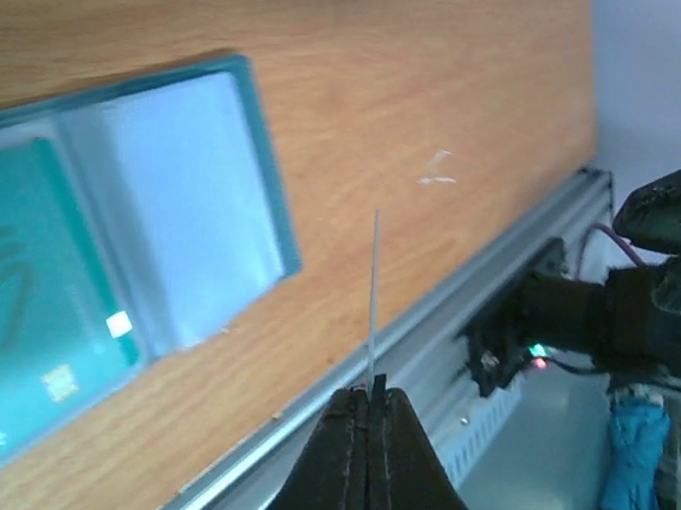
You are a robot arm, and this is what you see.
camera distance the spot at 656,499 minus the spot at 207,130 (cm) = 54
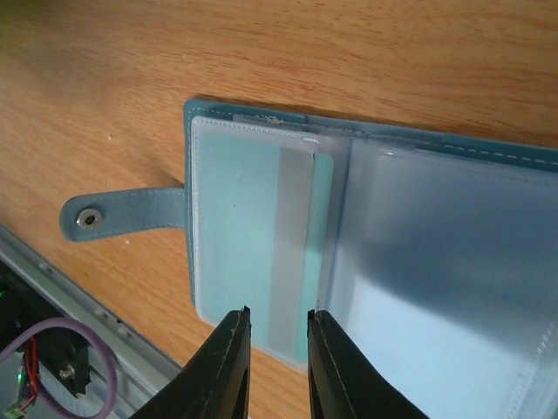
camera distance the spot at 37,119 minus the spot at 502,206 (cm) = 13
